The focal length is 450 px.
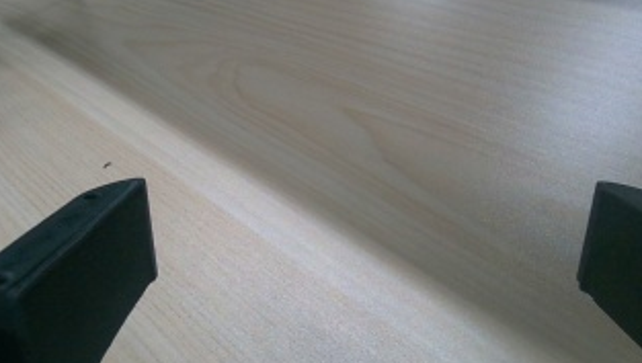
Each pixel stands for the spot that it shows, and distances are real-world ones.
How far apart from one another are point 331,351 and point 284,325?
0.052ft

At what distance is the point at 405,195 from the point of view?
0.496 feet

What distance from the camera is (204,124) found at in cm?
19.3

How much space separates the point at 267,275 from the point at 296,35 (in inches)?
5.58

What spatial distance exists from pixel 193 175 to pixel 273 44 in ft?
0.31

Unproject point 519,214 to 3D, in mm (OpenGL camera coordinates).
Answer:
(62, -10, -140)

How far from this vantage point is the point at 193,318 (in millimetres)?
131

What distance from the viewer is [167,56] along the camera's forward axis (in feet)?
0.78

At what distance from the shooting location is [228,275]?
14.0 centimetres

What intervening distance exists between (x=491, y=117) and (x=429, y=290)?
0.08 metres

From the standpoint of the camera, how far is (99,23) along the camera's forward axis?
0.28m

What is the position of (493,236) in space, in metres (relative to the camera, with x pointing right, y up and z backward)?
(0.052, -0.017, -0.136)

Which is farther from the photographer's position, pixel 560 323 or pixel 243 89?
pixel 243 89

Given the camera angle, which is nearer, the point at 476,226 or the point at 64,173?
the point at 476,226

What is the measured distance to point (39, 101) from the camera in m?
0.22

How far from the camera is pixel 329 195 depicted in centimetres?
15.6

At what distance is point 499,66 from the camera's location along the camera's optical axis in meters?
0.19

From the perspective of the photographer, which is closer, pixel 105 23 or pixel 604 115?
pixel 604 115

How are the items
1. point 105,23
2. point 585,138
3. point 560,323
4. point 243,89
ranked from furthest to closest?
point 105,23 → point 243,89 → point 585,138 → point 560,323

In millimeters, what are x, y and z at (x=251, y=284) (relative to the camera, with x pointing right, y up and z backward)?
(-21, -31, -137)

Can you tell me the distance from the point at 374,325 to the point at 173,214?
8.2 cm

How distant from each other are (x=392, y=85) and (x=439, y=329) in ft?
0.36

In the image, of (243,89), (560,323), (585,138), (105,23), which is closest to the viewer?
(560,323)
